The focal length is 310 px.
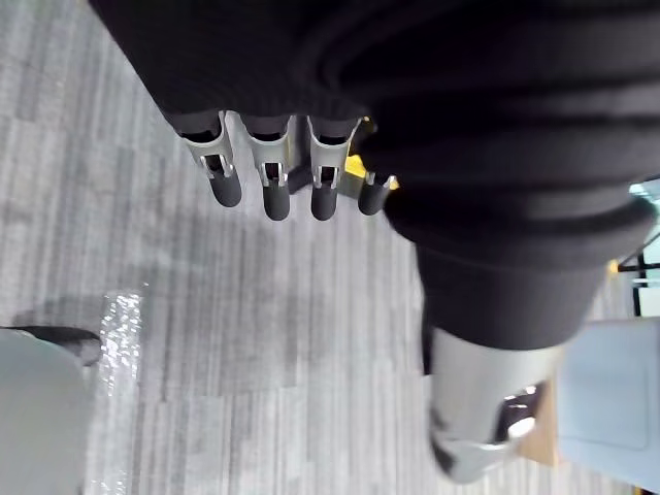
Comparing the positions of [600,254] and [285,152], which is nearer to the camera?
[600,254]

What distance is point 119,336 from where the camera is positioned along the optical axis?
501 mm

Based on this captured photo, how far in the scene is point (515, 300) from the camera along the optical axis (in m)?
0.104

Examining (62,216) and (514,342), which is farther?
(62,216)

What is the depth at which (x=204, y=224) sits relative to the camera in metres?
0.634

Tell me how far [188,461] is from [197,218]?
0.461m

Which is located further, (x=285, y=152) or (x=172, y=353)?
(x=172, y=353)

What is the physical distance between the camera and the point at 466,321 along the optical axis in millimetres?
119

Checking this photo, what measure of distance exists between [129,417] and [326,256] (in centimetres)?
51.0

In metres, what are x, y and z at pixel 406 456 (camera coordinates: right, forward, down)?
(0.213, 0.961, 0.611)

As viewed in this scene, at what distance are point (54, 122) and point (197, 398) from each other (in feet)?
1.767

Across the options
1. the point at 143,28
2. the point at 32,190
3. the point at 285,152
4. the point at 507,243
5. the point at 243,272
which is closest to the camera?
the point at 143,28

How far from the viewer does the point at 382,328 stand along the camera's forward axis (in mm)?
934

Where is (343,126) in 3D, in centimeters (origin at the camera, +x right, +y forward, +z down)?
(0.3, 12.5, -5.2)

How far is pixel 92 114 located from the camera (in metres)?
0.542

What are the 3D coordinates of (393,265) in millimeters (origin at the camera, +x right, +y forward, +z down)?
(177, 987, 26)

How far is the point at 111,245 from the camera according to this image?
1.796 feet

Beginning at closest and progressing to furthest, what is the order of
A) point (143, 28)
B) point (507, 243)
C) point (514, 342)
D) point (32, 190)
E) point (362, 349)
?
point (143, 28)
point (507, 243)
point (514, 342)
point (32, 190)
point (362, 349)

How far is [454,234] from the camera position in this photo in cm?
9.2

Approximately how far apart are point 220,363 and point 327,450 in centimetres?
36.7

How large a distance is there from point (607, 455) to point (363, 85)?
4.576 ft

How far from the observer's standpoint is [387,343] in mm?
943

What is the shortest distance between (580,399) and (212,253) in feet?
4.108
